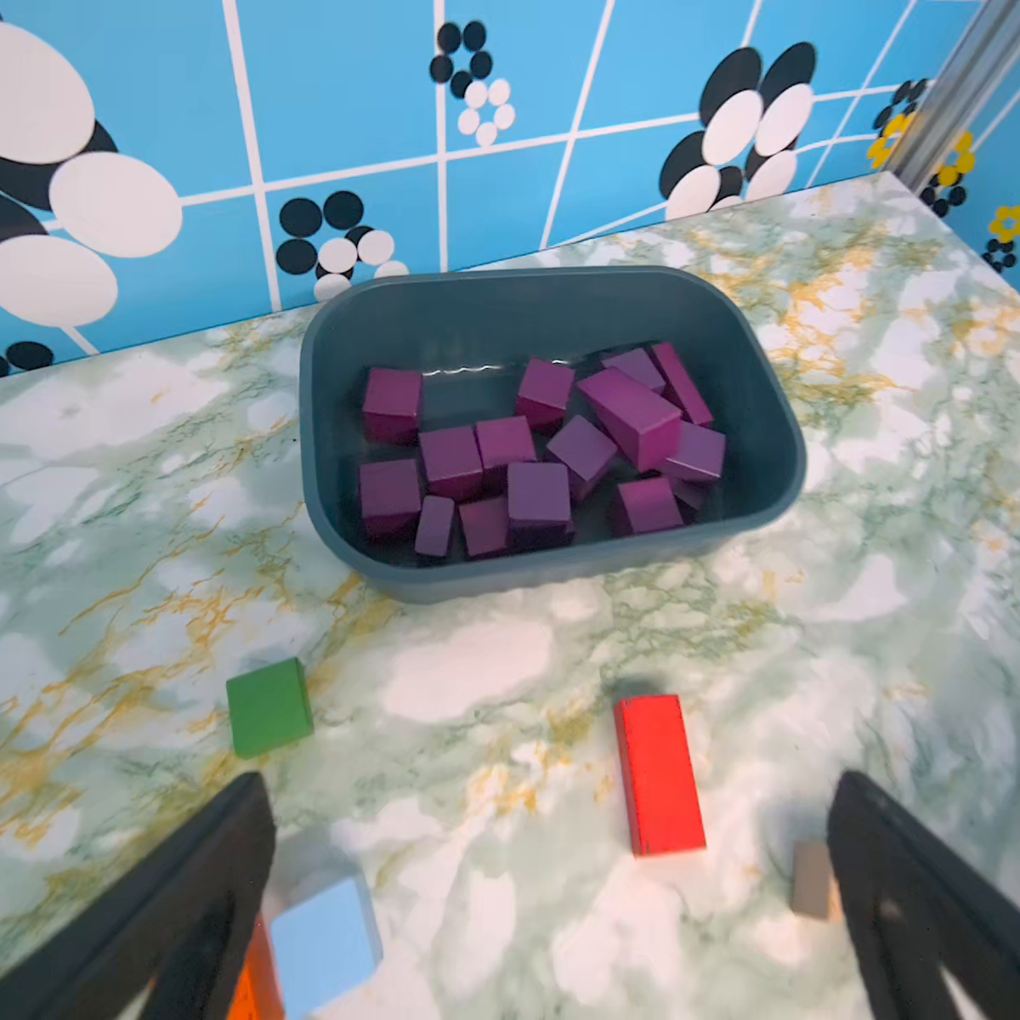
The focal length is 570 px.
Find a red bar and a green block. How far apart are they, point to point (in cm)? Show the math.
Red bar: at (661, 791), depth ≈ 25.4 cm
Green block: at (270, 720), depth ≈ 24.3 cm
Offset in the image plane ≈ 17.2 cm
Depth offset = 25.4 − 24.3 = 1.1 cm
Distance = √(offset in the image plane² + depth offset²) = √(17.2² + 1.1²) = 17.2 cm
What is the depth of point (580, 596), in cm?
30.6
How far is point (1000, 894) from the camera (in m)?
0.070
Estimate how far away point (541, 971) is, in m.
0.229
